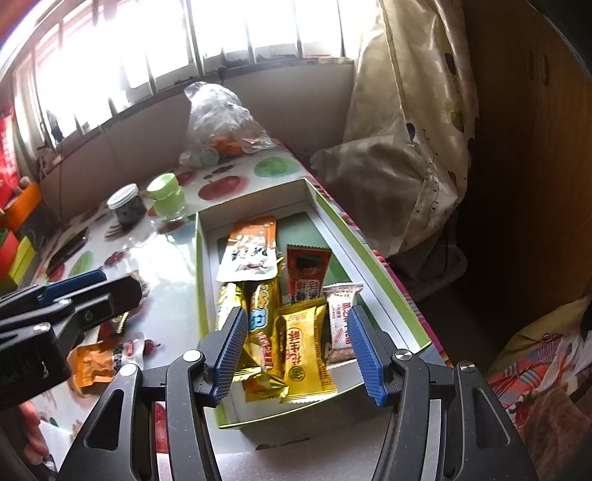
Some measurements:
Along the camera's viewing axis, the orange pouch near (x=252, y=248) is 22.6cm out.
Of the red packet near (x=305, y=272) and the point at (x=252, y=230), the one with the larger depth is the point at (x=252, y=230).
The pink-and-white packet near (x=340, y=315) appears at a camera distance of 16.6cm.
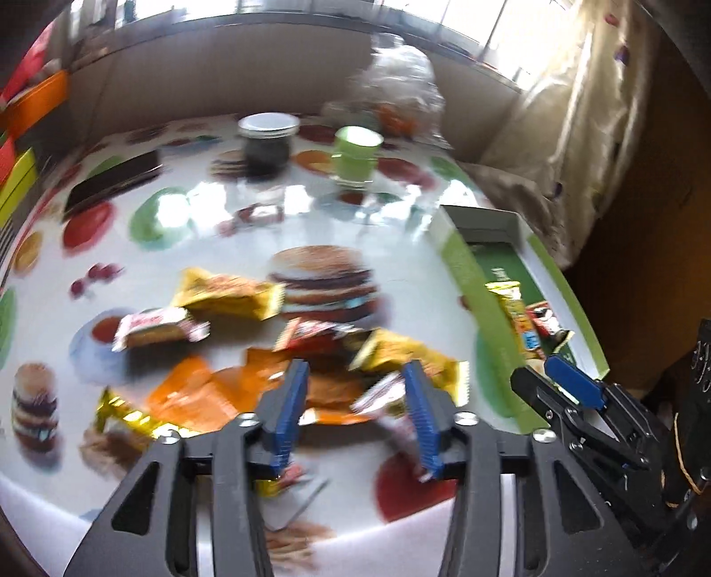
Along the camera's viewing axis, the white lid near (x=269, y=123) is 26.9cm out.
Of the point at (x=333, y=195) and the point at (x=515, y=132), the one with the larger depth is the point at (x=515, y=132).
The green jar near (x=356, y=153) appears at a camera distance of 27.8cm.
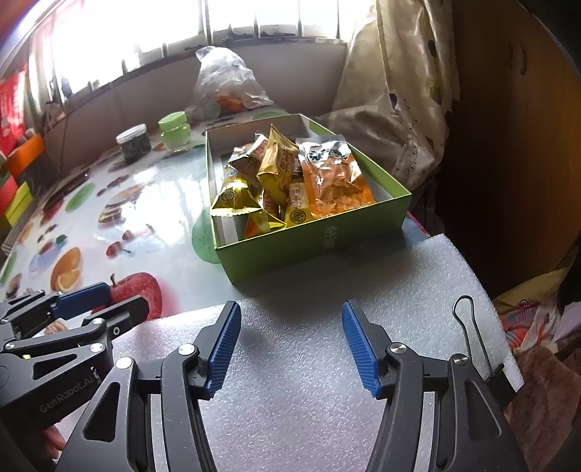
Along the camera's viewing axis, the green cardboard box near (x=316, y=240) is 14.8cm out.
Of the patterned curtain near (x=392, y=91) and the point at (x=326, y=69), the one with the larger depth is the point at (x=326, y=69).
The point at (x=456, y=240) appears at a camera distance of 67.1cm.
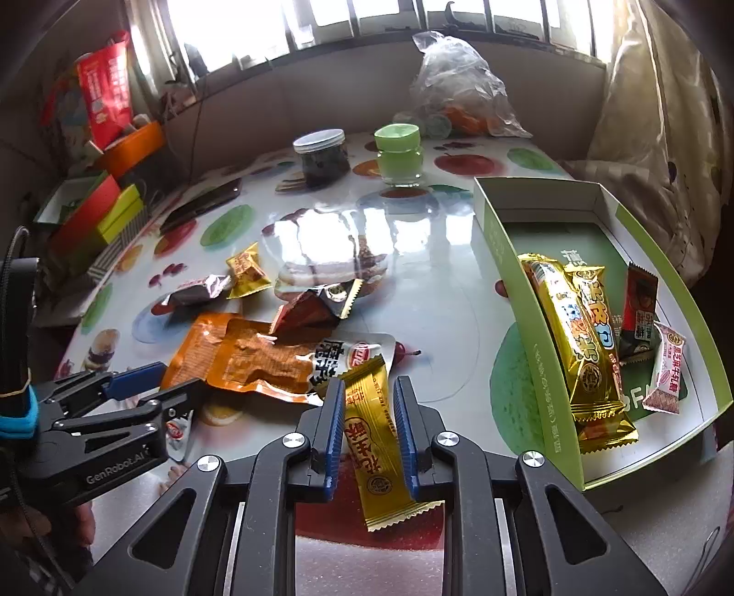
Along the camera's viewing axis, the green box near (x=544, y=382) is 11.8cm out.
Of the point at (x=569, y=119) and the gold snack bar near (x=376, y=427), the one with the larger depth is the point at (x=569, y=119).
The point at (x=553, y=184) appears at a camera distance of 20.5cm.
